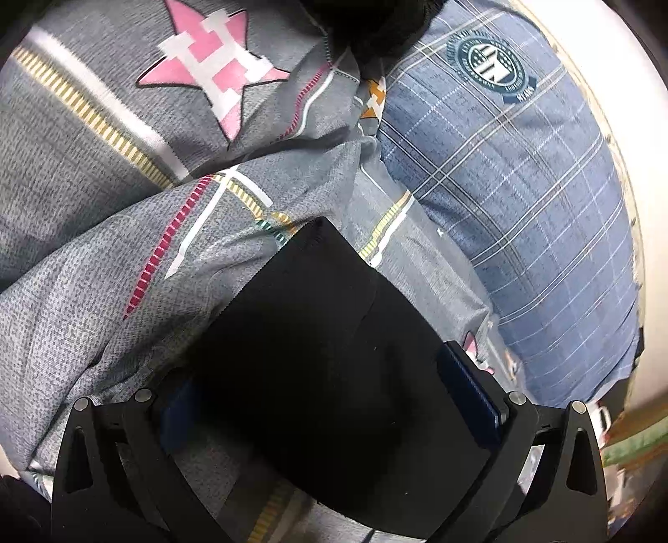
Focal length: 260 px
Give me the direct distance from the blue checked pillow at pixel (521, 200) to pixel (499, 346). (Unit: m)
around 0.228 m
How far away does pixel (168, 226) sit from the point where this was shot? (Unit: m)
around 0.092 m
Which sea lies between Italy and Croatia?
The Adriatic Sea lies between Italy and Croatia.
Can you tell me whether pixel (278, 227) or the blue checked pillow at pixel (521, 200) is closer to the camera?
pixel (278, 227)
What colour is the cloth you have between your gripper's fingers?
The cloth between my gripper's fingers is black.
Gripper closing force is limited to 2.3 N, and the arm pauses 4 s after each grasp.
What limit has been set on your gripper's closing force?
My gripper's closing force is limited to 2.3 N.
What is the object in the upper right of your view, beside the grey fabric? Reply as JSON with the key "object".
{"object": "pillow"}
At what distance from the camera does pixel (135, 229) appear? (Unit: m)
around 0.079 m
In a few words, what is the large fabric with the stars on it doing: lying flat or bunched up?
Bunched up and creased
